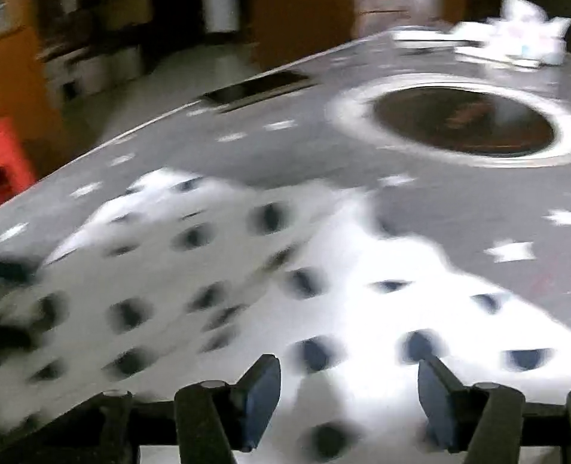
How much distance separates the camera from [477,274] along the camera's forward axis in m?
0.266

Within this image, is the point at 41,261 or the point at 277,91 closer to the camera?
the point at 41,261

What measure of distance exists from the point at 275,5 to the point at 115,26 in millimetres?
1524

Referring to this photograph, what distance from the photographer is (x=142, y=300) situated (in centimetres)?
25.6

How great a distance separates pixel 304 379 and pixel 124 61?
3.911 m

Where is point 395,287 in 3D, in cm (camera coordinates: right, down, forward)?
(5.7, 2.9, 22.7)

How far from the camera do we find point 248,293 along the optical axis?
0.248 metres

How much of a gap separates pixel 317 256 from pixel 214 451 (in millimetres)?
192

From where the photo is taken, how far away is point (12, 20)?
152.6 centimetres

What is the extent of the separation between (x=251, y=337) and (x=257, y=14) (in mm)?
3165

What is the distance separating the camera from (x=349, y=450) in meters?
0.167

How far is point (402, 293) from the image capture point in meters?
0.224

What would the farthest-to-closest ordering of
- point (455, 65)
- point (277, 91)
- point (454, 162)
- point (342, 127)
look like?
1. point (455, 65)
2. point (277, 91)
3. point (342, 127)
4. point (454, 162)

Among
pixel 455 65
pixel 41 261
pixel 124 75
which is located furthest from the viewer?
pixel 124 75

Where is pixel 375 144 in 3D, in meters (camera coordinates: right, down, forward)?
(0.089, -0.089, 0.438)

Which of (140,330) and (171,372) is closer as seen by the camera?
(171,372)

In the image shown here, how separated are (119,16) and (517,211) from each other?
3951 millimetres

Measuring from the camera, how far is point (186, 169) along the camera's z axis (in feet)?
1.413

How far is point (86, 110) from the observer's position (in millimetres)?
3069

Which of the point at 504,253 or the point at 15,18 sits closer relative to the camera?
the point at 504,253

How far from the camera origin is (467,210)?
0.325 meters

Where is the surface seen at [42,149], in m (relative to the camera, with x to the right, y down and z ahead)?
(-1.153, -0.392, 1.844)

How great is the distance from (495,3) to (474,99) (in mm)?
3766
